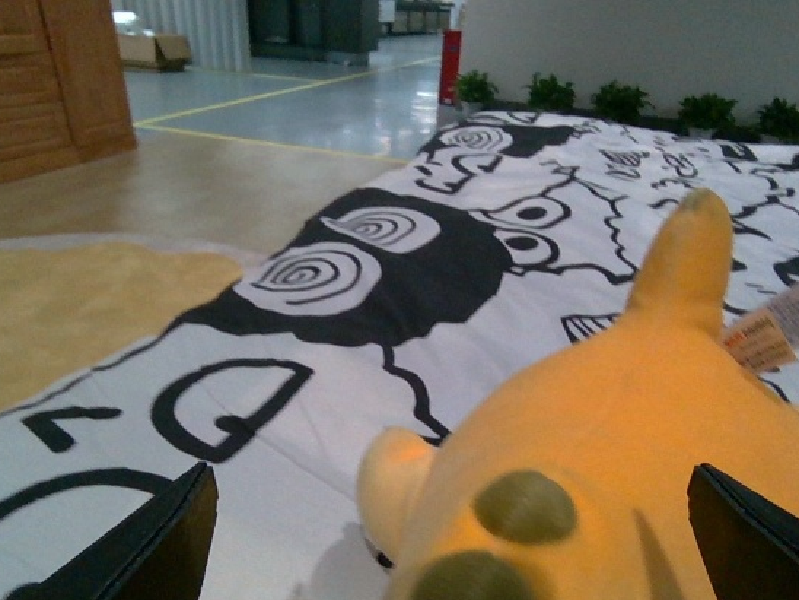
**Question:** How much does the wrist need to advance for the fingertips to be even with the printed tag at (761, 339) in centimeters? Leave out the unit.
**Answer:** 11

**Question:** So if I just push forward from here, do I pass within 5 cm of the printed tag at (761, 339)? Return a boolean.
**Answer:** false

**Question:** Aligning with the plush toy. Lateral correction? Vertical correction in centimeters? Leave out the unit. Count right and down as positive.
**Answer:** 2, 2

